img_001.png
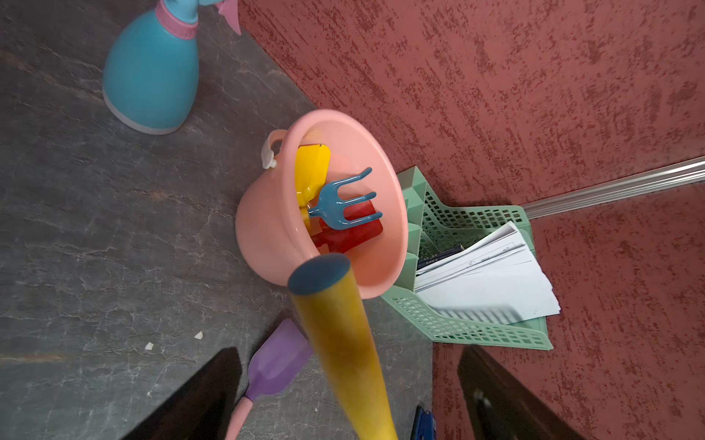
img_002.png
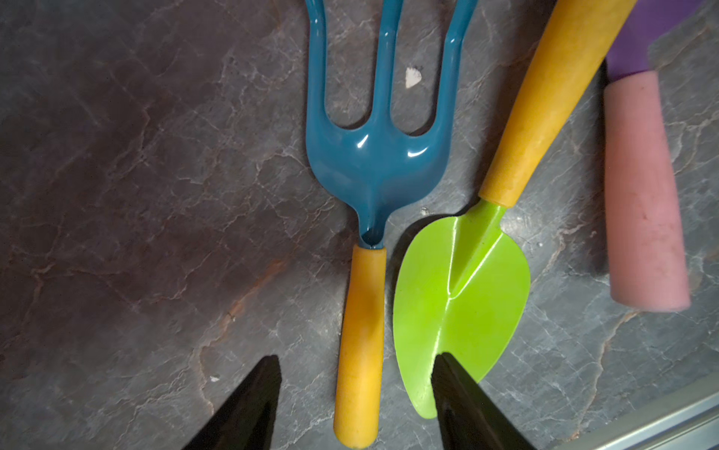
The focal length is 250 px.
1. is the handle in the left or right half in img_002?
Right
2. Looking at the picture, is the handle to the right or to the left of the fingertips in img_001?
Left
